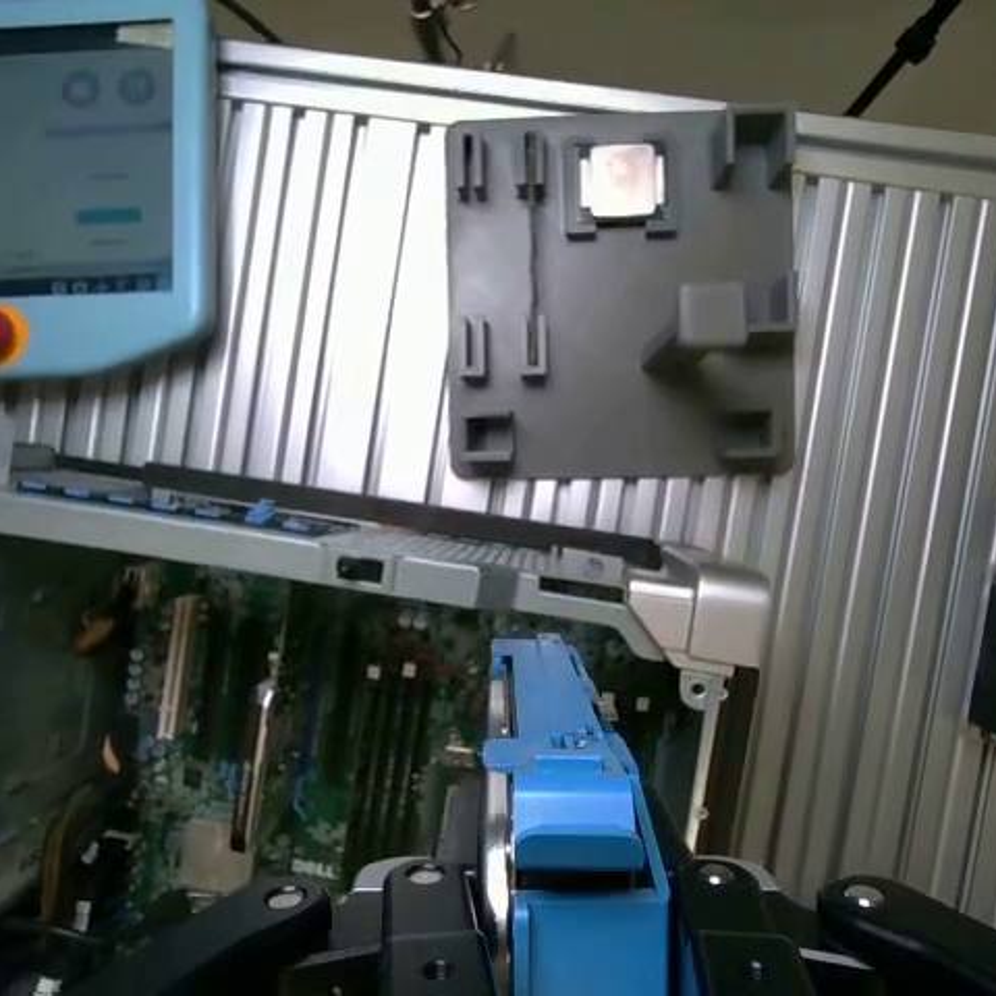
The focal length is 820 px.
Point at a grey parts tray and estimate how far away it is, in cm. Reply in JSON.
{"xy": [625, 301], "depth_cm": 49.1}
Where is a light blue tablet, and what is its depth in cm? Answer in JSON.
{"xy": [25, 144], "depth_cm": 48.3}
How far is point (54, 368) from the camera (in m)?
0.472
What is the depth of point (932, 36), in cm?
84.8
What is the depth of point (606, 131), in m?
0.486
